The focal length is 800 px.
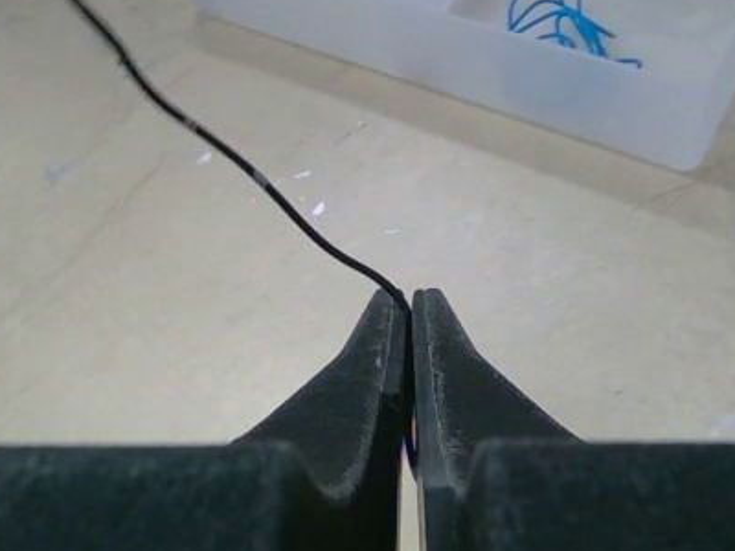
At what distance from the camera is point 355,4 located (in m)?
0.341

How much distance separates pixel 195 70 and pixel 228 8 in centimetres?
3.7

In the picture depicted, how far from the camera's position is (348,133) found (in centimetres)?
37.5

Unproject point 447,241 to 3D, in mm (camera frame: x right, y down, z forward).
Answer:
(34, -15, 334)

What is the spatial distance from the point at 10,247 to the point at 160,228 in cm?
8.2

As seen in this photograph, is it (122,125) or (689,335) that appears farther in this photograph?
(122,125)

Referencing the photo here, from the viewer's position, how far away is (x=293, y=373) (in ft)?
1.076

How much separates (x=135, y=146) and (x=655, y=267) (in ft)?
0.853

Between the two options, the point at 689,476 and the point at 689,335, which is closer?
the point at 689,476

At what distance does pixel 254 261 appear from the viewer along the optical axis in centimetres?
35.7

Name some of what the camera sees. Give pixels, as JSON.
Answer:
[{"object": "clear two-part tray", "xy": [708, 118]}, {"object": "black cable", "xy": [140, 78]}]

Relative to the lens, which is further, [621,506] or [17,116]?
[17,116]

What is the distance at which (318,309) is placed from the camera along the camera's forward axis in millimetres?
337

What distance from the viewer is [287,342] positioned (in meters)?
0.335

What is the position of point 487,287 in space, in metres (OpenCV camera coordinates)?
(0.049, 0.004, 0.320)

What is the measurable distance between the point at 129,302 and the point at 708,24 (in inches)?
11.39

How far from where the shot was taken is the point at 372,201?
1.161 feet

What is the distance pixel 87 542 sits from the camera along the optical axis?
3.3cm
